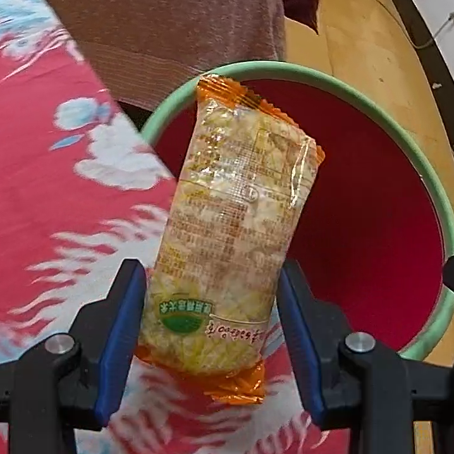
Does the snack packet fit in 0.9 in of space side to side? No.
Say the depth of the snack packet. (in inches) Number only. 5
